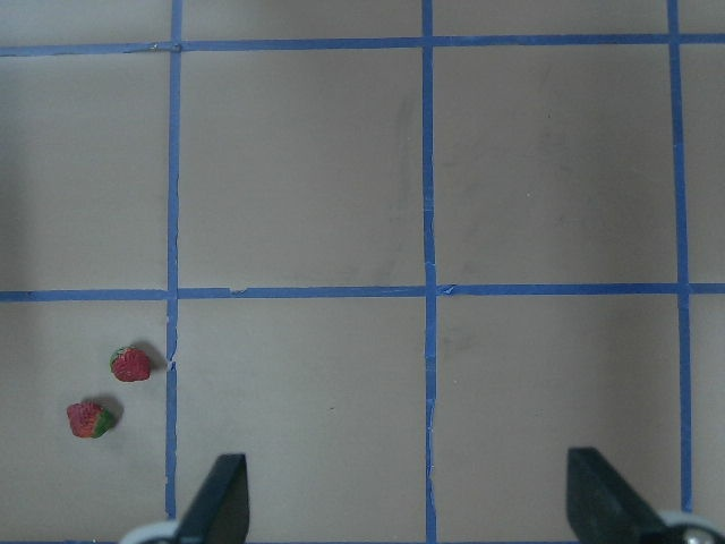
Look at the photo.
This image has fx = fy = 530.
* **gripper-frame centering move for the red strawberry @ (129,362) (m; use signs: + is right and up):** (-0.222, -0.052)
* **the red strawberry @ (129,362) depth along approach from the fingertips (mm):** 297
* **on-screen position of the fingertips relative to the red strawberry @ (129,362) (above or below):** below
